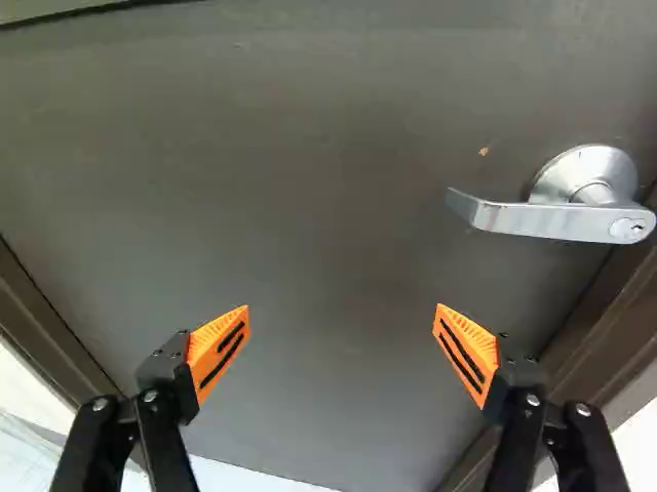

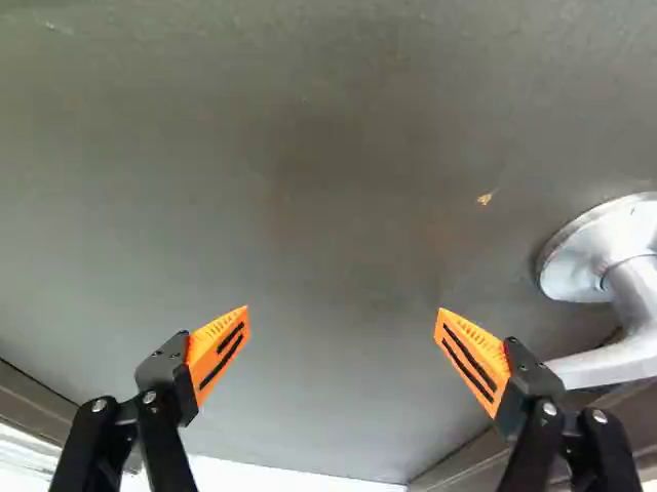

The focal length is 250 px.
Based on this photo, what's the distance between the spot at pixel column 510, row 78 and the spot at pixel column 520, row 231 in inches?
Around 3.4 in, point to point.
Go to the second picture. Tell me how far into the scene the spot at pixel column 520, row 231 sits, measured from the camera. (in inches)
Approximately 5.8 in.
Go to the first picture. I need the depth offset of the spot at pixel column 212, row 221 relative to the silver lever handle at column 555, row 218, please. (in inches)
Looks like 5.3 in.
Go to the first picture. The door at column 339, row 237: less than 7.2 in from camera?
No.
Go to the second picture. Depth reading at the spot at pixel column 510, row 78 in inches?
I'd estimate 4.0 in.
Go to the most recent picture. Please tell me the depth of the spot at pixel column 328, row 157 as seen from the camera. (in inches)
Somewhere near 5.2 in.
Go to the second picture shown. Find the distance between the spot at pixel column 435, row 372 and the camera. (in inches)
Close to 10.4 in.
